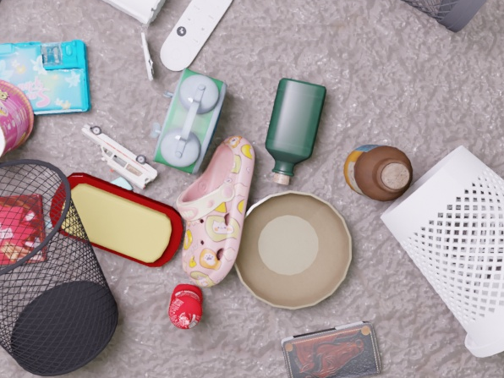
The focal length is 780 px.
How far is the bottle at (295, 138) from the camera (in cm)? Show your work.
Edge pixels: (303, 81), (281, 184)
Physical span across the line of sight ≈ 13.4 cm
Span in pixels = √((303 − 281)² + (184 − 81)²) = 105 px
Depth = focal length × physical span / span in pixels = 780 × 13.4 / 105 = 99.5 cm
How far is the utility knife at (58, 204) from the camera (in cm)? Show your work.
Edge pixels: (50, 221), (131, 188)
Physical span across the line of sight ≈ 11.4 cm
Span in pixels = √((131 − 50)² + (221 − 188)²) = 87 px
Depth = focal length × physical span / span in pixels = 780 × 11.4 / 87 = 102.2 cm
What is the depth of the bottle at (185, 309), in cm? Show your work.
Edge pixels: (185, 283), (185, 329)
Physical span across the line of sight ≈ 5.7 cm
Span in pixels = 329 − 283 = 46 px
Depth = focal length × physical span / span in pixels = 780 × 5.7 / 46 = 96.7 cm
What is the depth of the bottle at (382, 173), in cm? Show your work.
Edge pixels: (343, 172), (412, 172)
Physical span across the line of sight ≈ 8.5 cm
Span in pixels = 412 − 343 = 69 px
Depth = focal length × physical span / span in pixels = 780 × 8.5 / 69 = 96.1 cm
